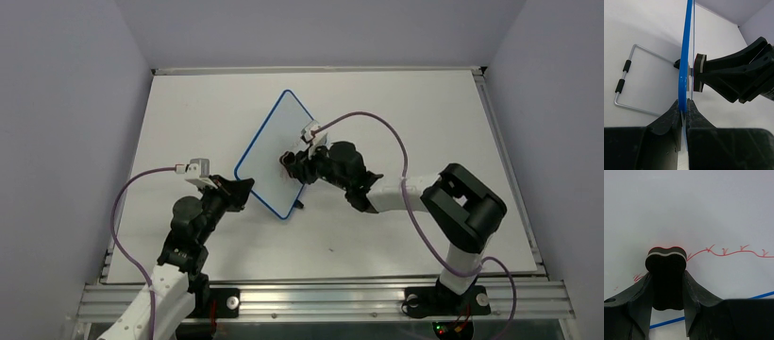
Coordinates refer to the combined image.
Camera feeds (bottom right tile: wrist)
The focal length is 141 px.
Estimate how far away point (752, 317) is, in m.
0.031
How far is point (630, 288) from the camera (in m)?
0.098
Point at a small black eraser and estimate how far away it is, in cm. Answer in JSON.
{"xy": [665, 273], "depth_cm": 13.5}
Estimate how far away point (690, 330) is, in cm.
8.5
